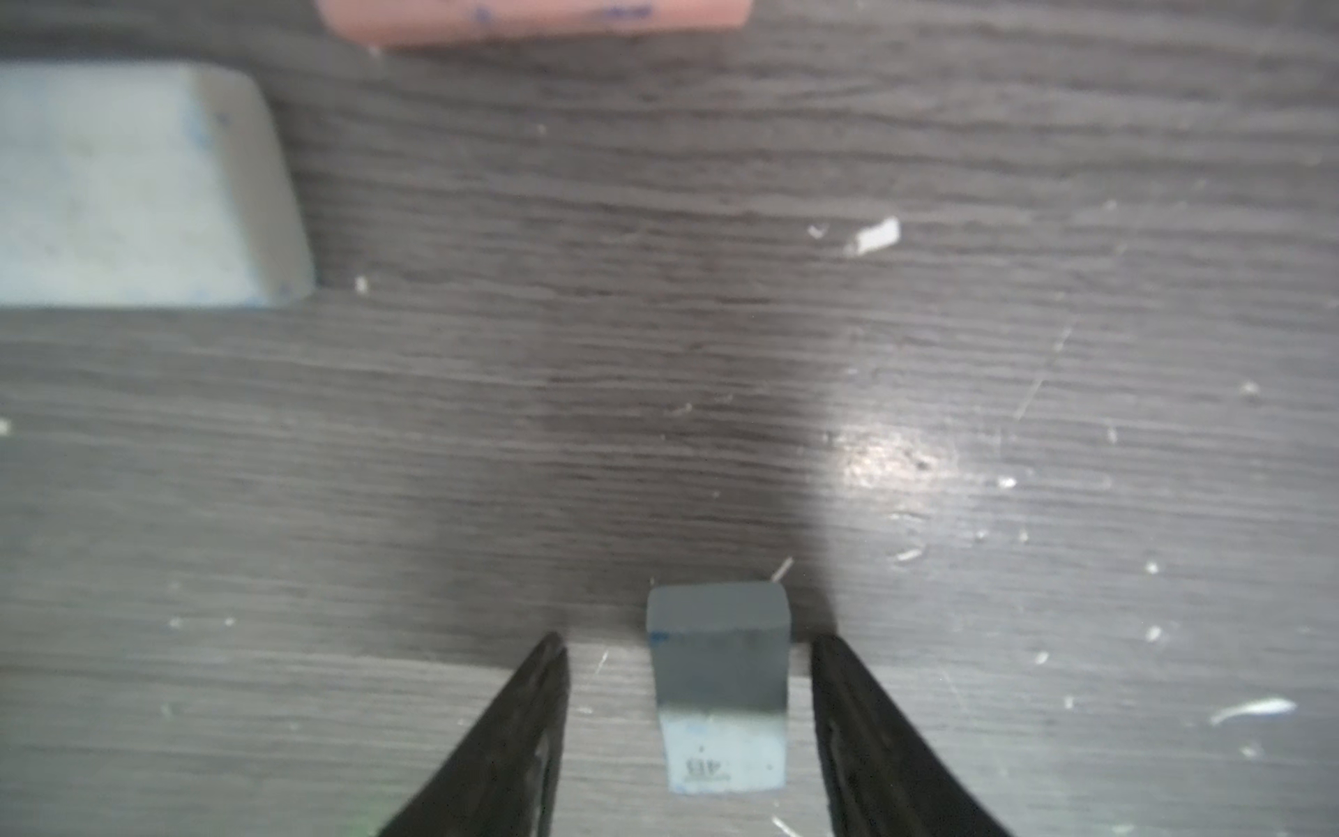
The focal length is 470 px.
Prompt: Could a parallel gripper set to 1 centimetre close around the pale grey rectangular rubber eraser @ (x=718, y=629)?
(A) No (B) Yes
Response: A

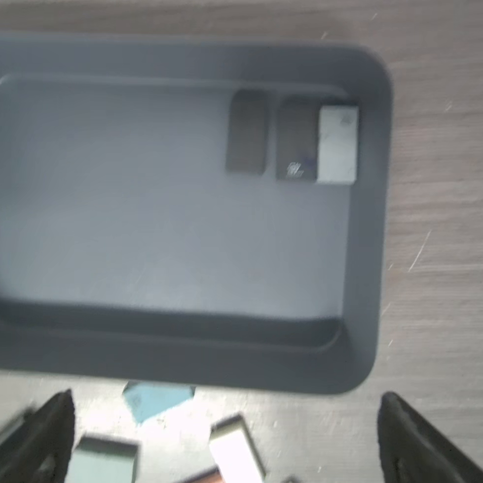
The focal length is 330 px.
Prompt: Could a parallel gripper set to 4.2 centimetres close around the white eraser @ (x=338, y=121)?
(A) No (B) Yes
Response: B

